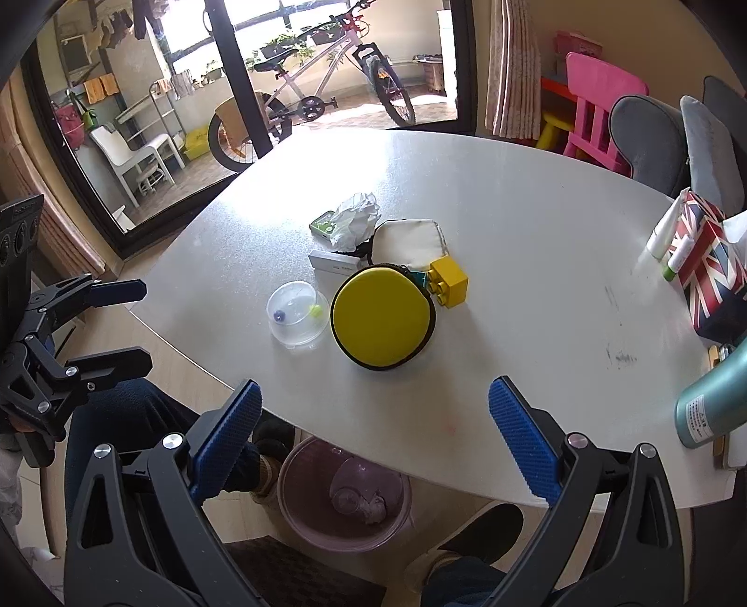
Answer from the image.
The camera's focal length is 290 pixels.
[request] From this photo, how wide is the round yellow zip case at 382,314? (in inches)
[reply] 2.9 in wide.
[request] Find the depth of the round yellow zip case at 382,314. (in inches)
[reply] Roughly 8.1 in from the viewpoint.
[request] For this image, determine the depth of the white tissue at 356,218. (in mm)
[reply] 271 mm, roughly.
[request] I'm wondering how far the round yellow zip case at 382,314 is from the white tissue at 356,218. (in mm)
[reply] Straight line: 114 mm.
